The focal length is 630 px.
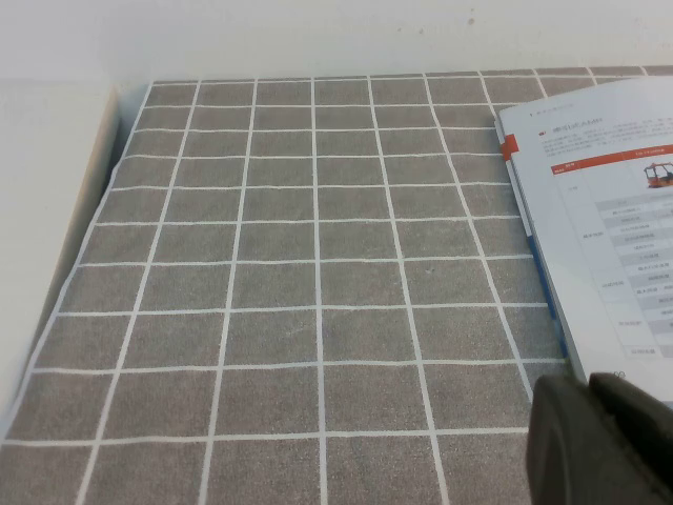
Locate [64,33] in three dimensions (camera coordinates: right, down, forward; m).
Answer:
(-0.223, -0.189, 0.533)

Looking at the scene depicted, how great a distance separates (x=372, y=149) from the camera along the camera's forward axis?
47.4cm

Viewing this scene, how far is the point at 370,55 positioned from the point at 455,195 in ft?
0.654

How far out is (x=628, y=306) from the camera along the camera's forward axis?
34.6 centimetres

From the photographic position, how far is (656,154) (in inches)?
16.09

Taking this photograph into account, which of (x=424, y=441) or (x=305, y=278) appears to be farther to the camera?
(x=305, y=278)

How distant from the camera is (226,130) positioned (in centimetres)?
49.4

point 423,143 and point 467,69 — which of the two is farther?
point 467,69

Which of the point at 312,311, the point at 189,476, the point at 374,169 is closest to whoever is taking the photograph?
the point at 189,476

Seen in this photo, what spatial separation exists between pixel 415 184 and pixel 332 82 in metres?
0.170

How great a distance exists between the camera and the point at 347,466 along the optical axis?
0.887ft

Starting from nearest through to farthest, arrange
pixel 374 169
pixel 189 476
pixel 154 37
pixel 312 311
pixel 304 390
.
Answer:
pixel 189 476
pixel 304 390
pixel 312 311
pixel 374 169
pixel 154 37

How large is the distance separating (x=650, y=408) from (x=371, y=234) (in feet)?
0.992

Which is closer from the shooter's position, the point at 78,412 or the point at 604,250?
the point at 78,412

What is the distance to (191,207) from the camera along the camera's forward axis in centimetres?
41.5

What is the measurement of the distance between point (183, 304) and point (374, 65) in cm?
32.3

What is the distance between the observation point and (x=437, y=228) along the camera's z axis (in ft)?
1.307

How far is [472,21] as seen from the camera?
1.804 feet

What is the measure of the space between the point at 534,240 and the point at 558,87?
22.6cm

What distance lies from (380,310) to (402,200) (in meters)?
0.108

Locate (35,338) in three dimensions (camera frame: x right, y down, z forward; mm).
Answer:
(-153, 40, 329)

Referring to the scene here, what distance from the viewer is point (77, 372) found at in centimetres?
30.9

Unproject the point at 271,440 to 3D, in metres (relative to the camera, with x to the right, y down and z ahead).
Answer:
(-0.027, 0.079, 0.280)
